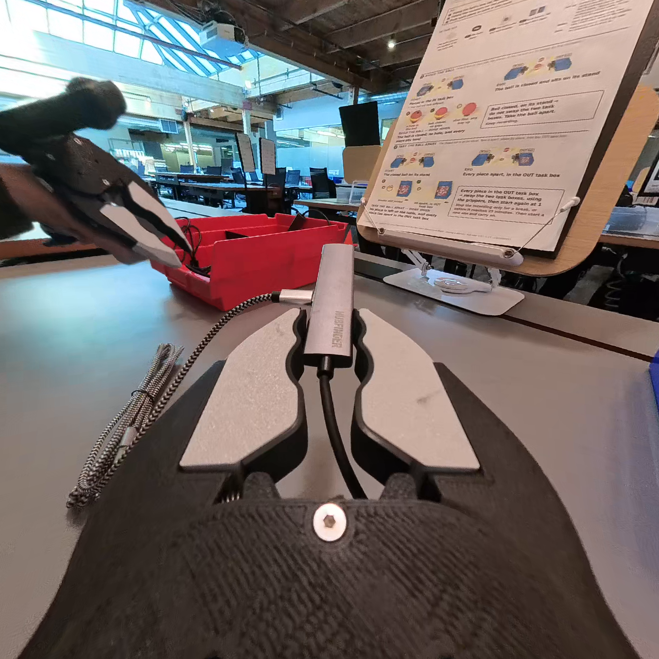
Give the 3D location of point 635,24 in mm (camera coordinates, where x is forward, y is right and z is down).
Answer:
(326, 360, -359)

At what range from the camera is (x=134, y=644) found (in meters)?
0.04

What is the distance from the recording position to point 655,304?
1.33m

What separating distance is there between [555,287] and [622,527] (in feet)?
6.55

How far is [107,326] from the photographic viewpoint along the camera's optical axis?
0.35 meters

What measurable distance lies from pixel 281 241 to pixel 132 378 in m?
0.27

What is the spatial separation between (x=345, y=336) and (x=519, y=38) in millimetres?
569

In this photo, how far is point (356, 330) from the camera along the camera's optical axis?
0.12 meters

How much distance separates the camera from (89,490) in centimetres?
16.1

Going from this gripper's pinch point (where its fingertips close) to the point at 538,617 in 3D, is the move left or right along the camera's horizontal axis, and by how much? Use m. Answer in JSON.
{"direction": "right", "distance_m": 0.030}

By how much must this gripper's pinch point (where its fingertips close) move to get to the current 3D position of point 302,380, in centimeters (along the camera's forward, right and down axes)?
(13.0, -2.7, 5.9)

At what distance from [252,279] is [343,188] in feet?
7.59

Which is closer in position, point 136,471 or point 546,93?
point 136,471

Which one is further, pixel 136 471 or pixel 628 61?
pixel 628 61

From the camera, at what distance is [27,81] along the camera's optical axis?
182.00 inches

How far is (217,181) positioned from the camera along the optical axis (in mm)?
4133

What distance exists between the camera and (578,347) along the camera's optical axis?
0.36 m

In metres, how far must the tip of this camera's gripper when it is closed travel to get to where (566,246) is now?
0.35

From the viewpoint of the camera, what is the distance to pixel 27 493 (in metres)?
0.17

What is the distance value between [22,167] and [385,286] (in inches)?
19.33

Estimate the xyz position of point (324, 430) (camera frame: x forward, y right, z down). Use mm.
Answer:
(222, -4, 81)

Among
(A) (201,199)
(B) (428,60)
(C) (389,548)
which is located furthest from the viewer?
(A) (201,199)

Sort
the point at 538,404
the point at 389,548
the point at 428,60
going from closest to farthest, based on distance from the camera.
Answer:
the point at 389,548 < the point at 538,404 < the point at 428,60

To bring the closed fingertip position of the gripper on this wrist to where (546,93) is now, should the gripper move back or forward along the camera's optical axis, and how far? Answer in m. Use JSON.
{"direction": "forward", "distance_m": 0.219}

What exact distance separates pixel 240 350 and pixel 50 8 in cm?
747.9

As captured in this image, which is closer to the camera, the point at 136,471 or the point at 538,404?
the point at 136,471

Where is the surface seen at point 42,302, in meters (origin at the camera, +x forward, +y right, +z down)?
(0.403, -0.418, -0.039)
